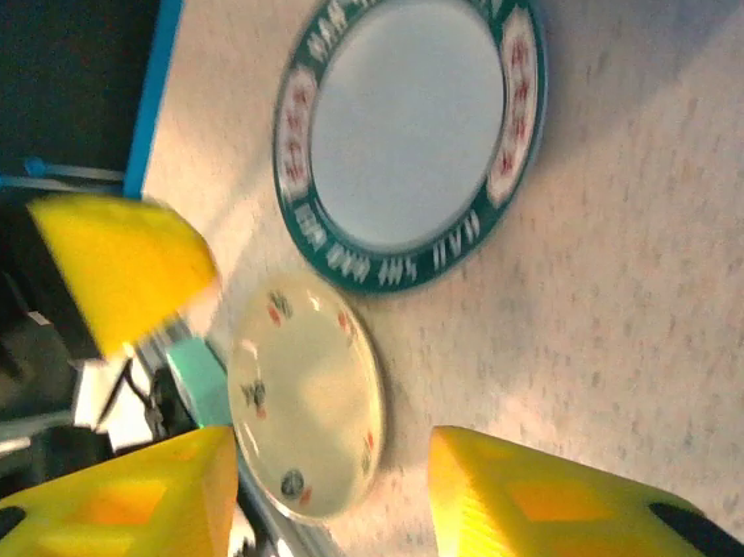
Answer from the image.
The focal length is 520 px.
- how far till the fingertips are even with the cream plate @ [306, 403]
Tell me briefly.
- Approx. 19.3 cm.
- For the next grasp on the green-rimmed plate @ [411, 107], shift left or shift right? Answer in a sentence.
- I'd say right.
- Sideways adjustment for the cream plate @ [306, 403]? Tell me briefly.
- Approximately 1.4 cm left.
- Approach-axis distance from fingertips to the green-rimmed plate @ [411, 107], please. Tell me briefly.
- About 20.5 cm.
- Given the wrist camera frame, should the end effector be moved up or down to point directly at the green-rimmed plate @ [411, 107]? Tell me briefly.
- Should be up.
